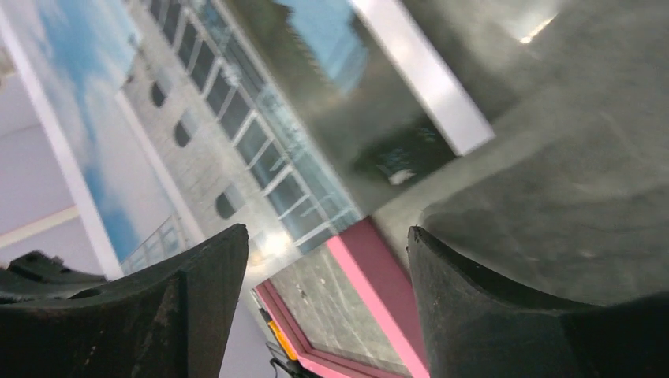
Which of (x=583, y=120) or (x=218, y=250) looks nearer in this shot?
(x=583, y=120)

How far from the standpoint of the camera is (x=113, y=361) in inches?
2.48

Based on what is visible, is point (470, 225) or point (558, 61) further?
point (470, 225)

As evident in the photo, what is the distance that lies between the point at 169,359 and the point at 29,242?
34.64 inches

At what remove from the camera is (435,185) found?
5.23 inches

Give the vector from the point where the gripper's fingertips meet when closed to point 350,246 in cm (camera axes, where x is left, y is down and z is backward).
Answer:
(-1.1, 1.2, -2.8)

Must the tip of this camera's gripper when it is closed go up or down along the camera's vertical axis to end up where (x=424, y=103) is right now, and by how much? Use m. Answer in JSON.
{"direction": "up", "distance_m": 0.047}

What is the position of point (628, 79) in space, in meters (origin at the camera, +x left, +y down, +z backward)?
(-0.061, -0.023, -0.072)

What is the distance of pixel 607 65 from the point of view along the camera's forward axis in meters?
0.074

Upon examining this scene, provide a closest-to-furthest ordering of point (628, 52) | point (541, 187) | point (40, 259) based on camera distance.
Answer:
point (628, 52), point (541, 187), point (40, 259)

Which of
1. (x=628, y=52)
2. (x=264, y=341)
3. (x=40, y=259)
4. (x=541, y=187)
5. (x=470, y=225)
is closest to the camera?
(x=628, y=52)

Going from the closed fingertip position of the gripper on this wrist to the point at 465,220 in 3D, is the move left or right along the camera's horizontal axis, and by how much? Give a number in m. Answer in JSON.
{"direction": "right", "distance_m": 0.053}

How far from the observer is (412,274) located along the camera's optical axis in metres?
0.136

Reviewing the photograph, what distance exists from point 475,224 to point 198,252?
9.6cm

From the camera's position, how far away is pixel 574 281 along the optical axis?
0.104 meters

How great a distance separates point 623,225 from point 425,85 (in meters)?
0.066

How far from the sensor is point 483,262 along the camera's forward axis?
132 mm

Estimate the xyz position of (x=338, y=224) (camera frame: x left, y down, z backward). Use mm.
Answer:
(1, 18, -162)

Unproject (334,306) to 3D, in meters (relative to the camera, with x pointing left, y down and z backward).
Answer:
(0.005, 0.104, -0.298)

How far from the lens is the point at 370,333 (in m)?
0.262

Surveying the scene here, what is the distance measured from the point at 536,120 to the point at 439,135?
3.1cm

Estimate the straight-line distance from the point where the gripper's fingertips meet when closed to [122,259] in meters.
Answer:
0.186

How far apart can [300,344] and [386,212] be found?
362 millimetres

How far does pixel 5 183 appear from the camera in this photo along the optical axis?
728 millimetres

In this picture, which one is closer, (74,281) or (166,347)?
(166,347)

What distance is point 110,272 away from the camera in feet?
0.825

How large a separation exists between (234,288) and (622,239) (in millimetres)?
122
